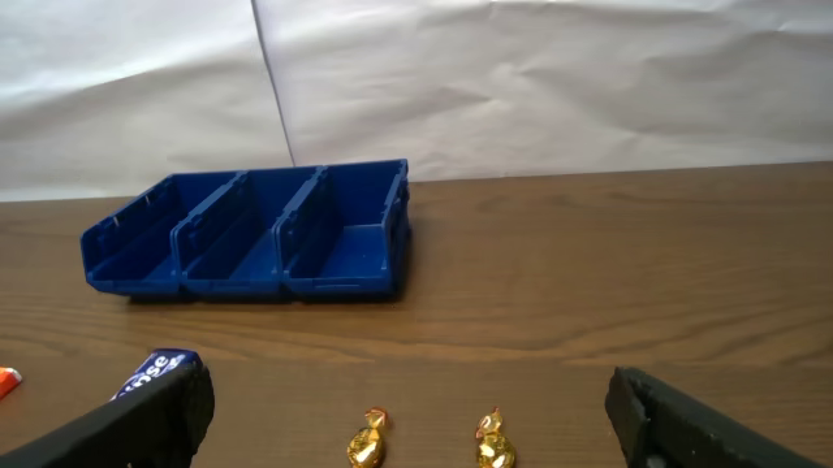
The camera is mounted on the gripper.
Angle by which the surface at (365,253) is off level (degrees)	2 deg
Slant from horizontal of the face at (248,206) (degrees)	88 deg
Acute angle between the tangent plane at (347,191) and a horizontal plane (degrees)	88 deg
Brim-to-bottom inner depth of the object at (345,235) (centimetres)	7.8 cm
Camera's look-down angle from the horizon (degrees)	30 deg
